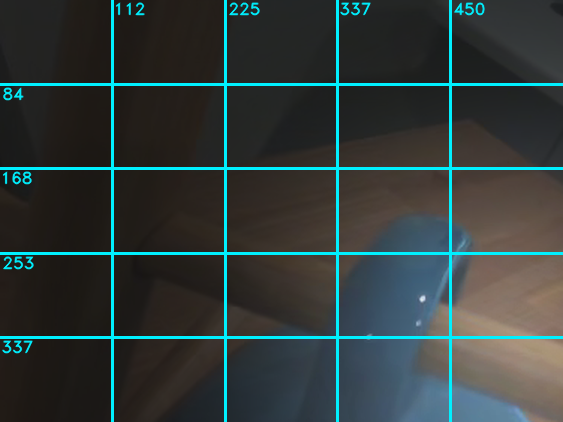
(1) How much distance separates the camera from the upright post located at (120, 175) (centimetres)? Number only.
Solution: 10.9
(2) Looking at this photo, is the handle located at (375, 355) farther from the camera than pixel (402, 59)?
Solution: Nope.
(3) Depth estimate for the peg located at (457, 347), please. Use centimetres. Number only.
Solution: 11.0
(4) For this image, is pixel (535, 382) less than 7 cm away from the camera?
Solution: Nope.
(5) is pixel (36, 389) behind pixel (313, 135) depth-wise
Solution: Nope.
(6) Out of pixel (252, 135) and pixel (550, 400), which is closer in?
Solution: pixel (550, 400)
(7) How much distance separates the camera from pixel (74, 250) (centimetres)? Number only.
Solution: 11.5
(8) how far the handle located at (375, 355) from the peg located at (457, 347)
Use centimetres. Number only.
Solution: 1.1
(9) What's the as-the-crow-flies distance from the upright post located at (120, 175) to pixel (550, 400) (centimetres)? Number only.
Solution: 5.7
